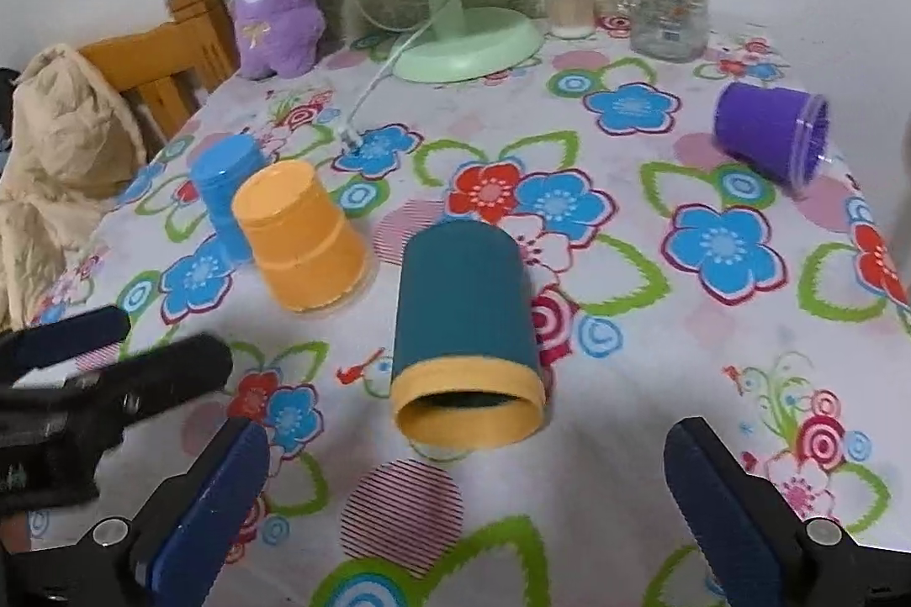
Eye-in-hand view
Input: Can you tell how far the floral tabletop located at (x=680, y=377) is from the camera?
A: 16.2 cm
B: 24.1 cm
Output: B
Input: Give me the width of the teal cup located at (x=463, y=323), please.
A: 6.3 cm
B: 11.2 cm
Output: A
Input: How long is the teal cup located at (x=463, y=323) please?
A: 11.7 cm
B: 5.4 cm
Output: A
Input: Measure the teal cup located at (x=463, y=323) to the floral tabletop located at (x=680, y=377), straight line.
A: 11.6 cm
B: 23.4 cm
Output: A
